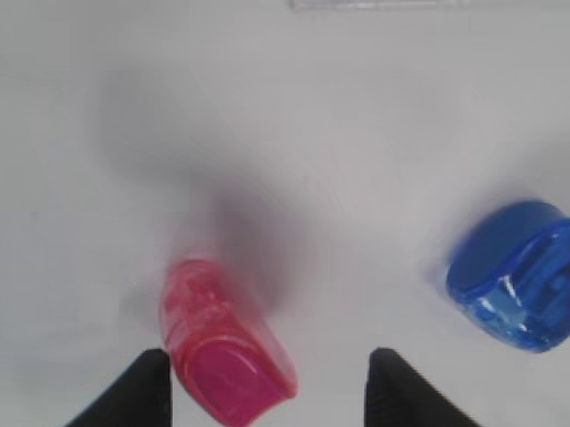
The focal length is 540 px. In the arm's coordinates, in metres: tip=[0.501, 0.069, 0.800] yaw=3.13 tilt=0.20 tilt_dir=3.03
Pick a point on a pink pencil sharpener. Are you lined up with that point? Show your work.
Pink pencil sharpener: pixel (221, 361)
Spot straight below the gripper: (271, 388)
Error right in the picture ≈ -0.011 m
Error up in the picture ≈ 0.010 m
Picture right, in the arm's axes = (cos(yaw), sin(yaw)) = (cos(3.13), sin(3.13)) = (-1.000, 0.012)
Picture up, in the arm's axes = (-sin(yaw), cos(yaw)) = (-0.012, -1.000)
Move = error right × picture right + error up × picture up = -0.011 × (-1.000, 0.012) + 0.010 × (-0.012, -1.000) = (0.011, -0.010) m
New position = tip + move = (0.501, 0.069) + (0.011, -0.010) = (0.512, 0.059) m
Length of the move = √(0.011² + (-0.010)²) = 0.015 m
Lined up (within 0.02 m)? 0.015 < 0.02, so yes
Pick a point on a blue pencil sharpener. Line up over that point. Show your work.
Blue pencil sharpener: pixel (530, 276)
Spot straight below the gripper: (271, 388)
Error right in the picture ≈ 0.075 m
Error up in the picture ≈ 0.013 m
Picture right, in the arm's axes = (cos(yaw), sin(yaw)) = (cos(3.13), sin(3.13)) = (-1.000, 0.012)
Picture up, in the arm's axes = (-sin(yaw), cos(yaw)) = (-0.012, -1.000)
Move = error right × picture right + error up × picture up = 0.075 × (-1.000, 0.012) + 0.013 × (-0.012, -1.000) = (-0.075, -0.012) m
New position = tip + move = (0.501, 0.069) + (-0.075, -0.012) = (0.426, 0.057) m
Length of the move = √((-0.075)² + (-0.012)²) = 0.076 m
Already lined up (within 0.02 m)? 0.076 ≥ 0.02, so no
